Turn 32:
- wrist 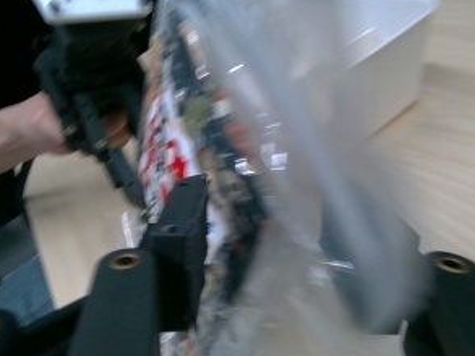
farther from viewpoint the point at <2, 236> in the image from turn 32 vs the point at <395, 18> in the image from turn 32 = the point at <2, 236> in the image from turn 32
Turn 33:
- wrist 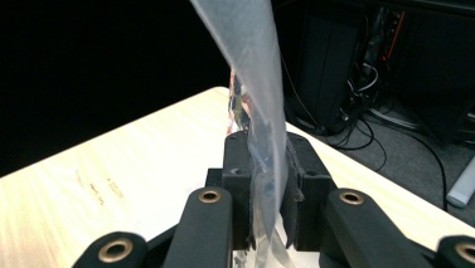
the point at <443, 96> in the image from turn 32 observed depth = 333 millimetres
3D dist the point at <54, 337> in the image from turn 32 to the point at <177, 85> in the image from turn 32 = 125 millimetres
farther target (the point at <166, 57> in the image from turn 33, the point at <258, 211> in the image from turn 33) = the point at <166, 57> in the image from turn 33
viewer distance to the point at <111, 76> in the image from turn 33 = 832 millimetres
